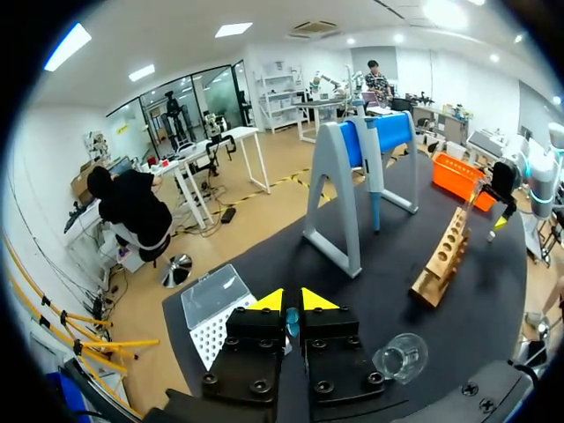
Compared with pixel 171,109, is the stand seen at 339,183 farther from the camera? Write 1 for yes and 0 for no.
0

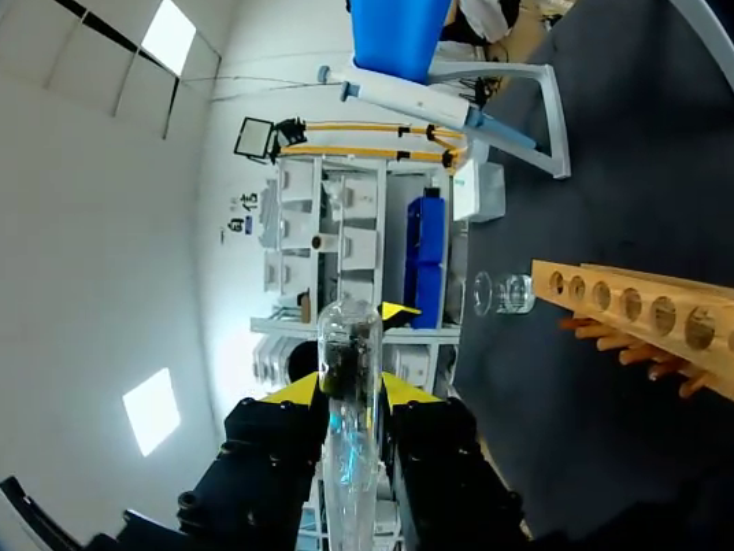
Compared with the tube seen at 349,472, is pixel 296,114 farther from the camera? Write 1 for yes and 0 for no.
1

